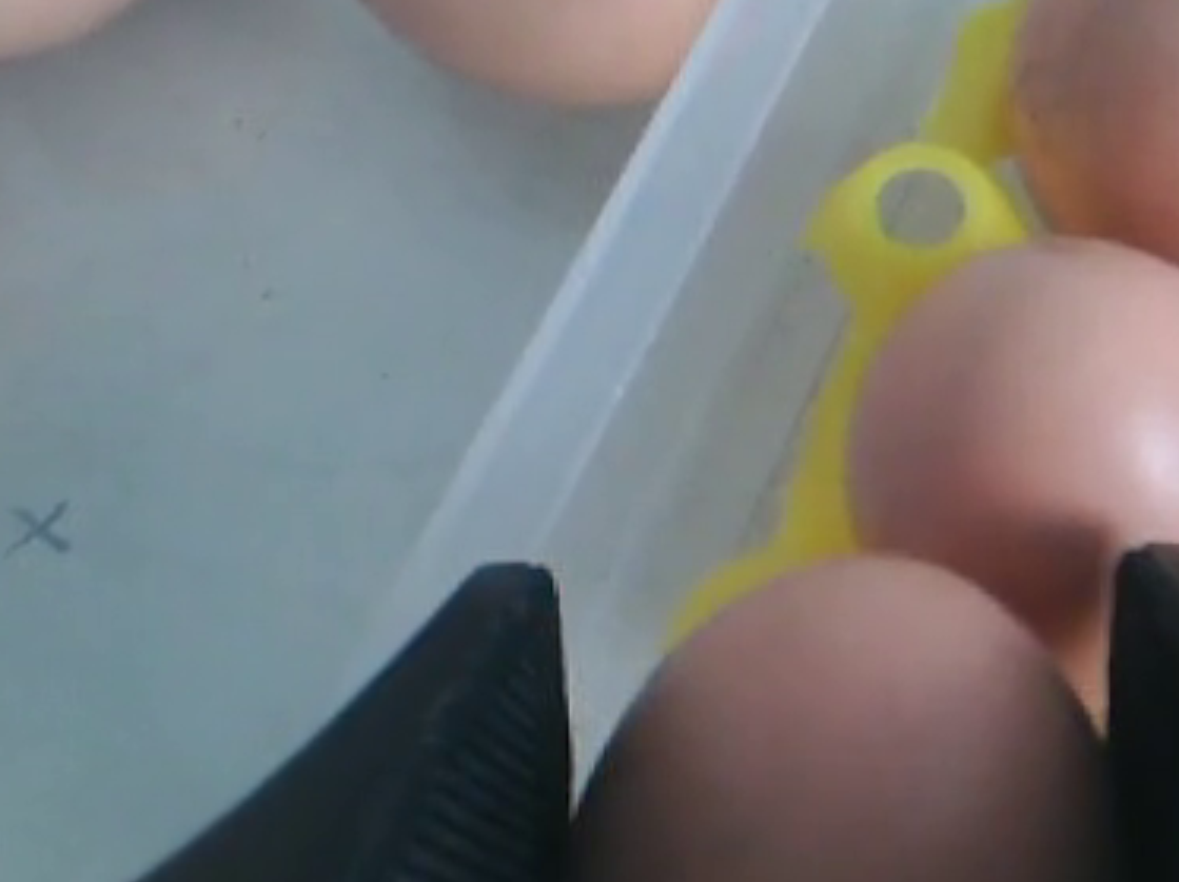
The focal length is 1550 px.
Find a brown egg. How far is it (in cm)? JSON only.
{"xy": [842, 851], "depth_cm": 9.3}
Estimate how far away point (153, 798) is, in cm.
19.0
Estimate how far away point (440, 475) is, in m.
0.20
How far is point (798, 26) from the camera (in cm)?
22.7
